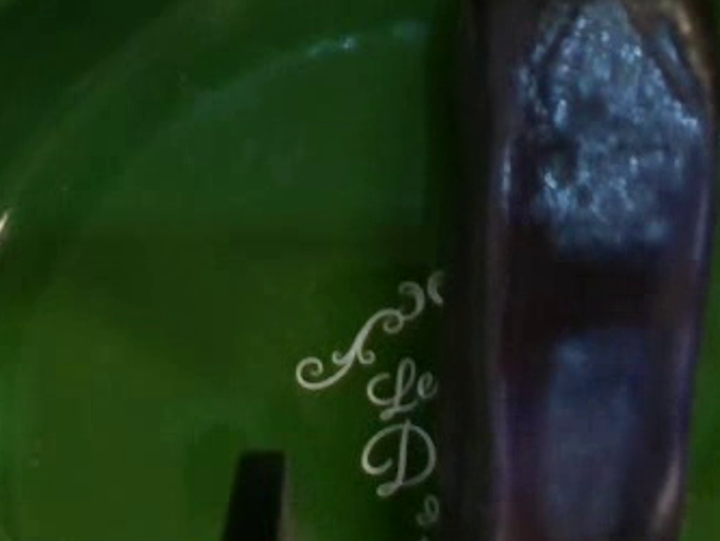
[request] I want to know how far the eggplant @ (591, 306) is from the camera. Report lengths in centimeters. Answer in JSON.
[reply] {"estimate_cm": 20.7}
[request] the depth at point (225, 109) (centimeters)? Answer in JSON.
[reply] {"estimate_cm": 23.6}
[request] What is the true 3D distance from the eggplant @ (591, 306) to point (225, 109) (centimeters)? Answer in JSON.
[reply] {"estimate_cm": 7.6}
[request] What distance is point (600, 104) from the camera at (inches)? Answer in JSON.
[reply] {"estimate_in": 8.2}
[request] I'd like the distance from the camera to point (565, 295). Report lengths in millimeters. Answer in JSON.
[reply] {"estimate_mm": 207}
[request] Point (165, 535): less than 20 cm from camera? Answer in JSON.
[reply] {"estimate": false}
